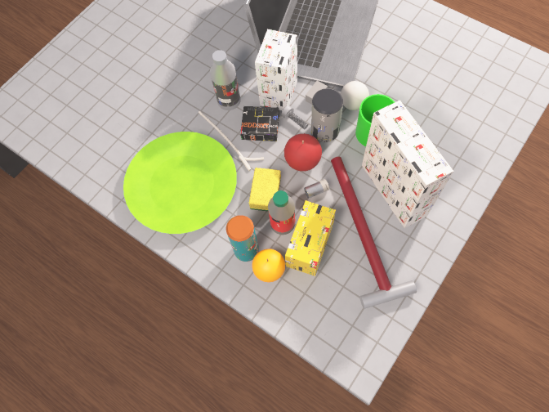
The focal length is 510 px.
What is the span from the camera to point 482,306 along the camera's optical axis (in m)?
1.880

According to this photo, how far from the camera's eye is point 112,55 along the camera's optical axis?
1318mm

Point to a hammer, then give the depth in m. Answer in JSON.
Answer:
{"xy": [369, 246], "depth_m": 1.055}

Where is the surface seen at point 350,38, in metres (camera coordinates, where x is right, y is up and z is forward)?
(0.190, 0.420, 1.290)

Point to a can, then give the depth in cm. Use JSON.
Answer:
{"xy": [326, 114], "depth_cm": 108.1}

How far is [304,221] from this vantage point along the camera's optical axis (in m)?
1.033

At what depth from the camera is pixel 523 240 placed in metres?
1.973

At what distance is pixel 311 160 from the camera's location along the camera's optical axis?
3.623 ft

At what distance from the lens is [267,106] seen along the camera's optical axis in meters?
1.230

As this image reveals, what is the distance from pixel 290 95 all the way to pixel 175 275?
3.357 feet

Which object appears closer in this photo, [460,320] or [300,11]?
[300,11]

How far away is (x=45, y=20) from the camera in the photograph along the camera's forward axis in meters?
2.535

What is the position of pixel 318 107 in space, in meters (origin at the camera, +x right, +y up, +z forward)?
(0.092, 0.207, 1.082)

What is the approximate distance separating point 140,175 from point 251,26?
415mm

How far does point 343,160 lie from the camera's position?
45.92 inches

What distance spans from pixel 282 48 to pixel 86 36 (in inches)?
22.66

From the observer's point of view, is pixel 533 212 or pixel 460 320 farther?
pixel 533 212

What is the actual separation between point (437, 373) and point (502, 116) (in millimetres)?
998
